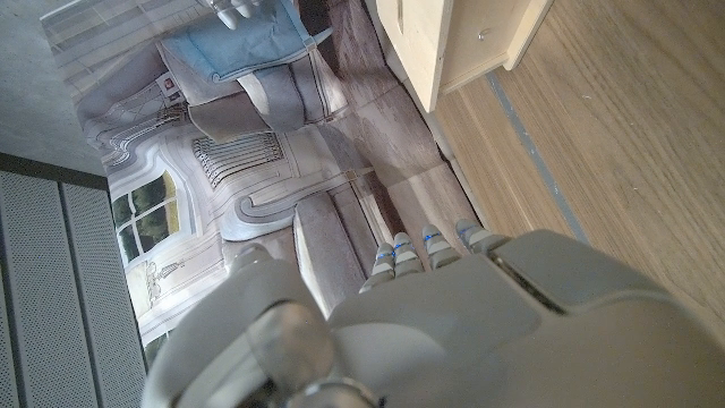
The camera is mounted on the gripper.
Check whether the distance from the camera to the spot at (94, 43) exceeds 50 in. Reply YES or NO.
NO.
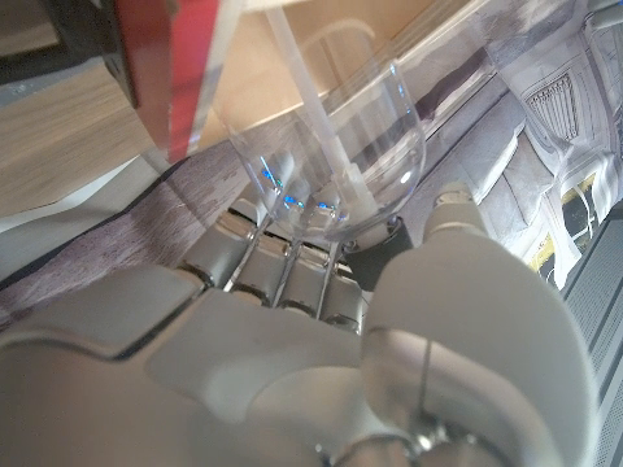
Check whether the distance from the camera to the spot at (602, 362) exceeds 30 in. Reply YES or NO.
YES.
